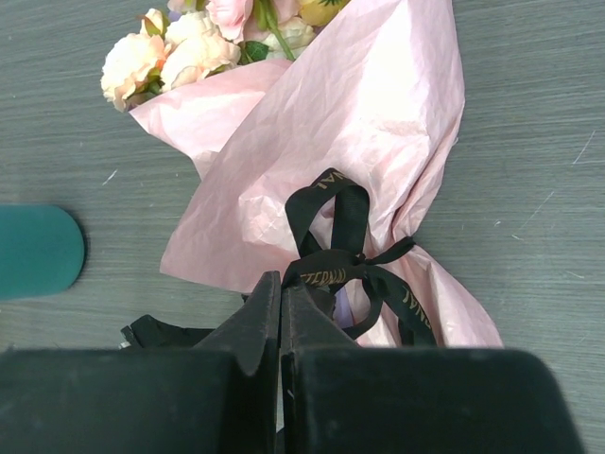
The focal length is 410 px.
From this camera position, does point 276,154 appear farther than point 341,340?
Yes

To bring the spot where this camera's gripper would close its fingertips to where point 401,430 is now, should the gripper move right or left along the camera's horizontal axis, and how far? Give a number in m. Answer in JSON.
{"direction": "right", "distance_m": 0.016}

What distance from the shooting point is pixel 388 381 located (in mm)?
33

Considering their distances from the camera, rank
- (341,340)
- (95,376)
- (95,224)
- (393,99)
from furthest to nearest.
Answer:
(95,224), (393,99), (341,340), (95,376)

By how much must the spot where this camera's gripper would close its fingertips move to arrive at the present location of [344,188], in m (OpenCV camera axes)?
(0.032, -0.042, 0.089)

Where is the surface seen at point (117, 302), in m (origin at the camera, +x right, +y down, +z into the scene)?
(-0.196, 0.080, 0.423)

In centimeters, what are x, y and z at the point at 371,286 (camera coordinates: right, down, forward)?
(4.3, 3.7, 25.4)

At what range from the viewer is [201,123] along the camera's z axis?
30.0 centimetres

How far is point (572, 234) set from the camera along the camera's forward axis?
313 millimetres

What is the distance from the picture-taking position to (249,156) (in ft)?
0.802

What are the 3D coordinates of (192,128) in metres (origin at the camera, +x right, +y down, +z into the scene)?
(-0.082, -0.073, 0.301)

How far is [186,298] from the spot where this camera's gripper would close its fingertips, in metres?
0.278

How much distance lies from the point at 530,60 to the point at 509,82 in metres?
0.022

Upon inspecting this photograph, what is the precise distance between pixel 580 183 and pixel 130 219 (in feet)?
1.326

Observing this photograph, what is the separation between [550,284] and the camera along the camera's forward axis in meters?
0.315

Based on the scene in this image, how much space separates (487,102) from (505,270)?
5.27 inches

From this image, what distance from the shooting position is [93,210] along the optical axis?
1.426 feet

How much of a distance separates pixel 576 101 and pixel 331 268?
9.47 inches

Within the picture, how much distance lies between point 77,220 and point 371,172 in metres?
0.351

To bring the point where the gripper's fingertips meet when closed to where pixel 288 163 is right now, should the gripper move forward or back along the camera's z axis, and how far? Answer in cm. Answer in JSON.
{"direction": "forward", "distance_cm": 9.7}

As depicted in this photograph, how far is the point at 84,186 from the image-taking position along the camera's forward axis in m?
0.439

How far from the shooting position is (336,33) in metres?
0.228

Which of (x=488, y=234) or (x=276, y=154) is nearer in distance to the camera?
(x=276, y=154)

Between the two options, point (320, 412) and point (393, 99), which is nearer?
point (320, 412)

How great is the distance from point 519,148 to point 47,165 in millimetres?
478

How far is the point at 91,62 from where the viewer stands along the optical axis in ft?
1.447

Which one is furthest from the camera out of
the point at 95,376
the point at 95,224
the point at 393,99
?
the point at 95,224
